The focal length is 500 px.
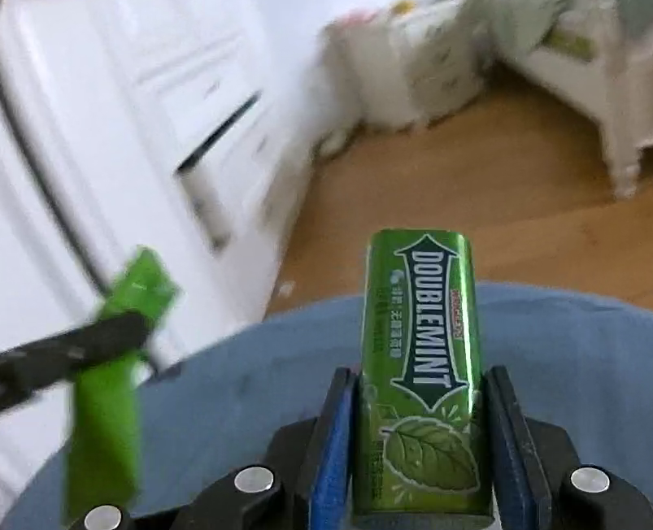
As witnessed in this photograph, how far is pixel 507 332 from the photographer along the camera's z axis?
0.30 meters

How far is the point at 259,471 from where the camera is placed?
0.277 ft

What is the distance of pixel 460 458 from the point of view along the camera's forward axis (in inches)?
3.93

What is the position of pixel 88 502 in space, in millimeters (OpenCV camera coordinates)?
(-118, 110, 201)

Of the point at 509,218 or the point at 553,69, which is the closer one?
the point at 509,218

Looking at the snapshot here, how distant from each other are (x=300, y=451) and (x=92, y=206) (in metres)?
0.82

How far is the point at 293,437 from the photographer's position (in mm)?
99

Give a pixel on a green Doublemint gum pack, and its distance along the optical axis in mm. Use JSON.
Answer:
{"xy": [420, 367], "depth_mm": 112}

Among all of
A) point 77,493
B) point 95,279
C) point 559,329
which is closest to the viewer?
point 77,493

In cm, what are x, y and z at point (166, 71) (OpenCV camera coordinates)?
(-43.2, -49.4, 119.7)

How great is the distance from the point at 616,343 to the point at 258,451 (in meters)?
0.23

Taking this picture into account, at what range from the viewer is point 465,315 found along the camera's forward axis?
0.12 meters

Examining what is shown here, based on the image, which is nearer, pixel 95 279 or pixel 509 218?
pixel 95 279

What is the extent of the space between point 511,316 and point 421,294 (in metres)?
0.21

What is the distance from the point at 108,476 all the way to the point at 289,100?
2.48 meters

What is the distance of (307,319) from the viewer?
38.9cm

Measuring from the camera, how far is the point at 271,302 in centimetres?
160.2

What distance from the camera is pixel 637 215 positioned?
1.24 metres
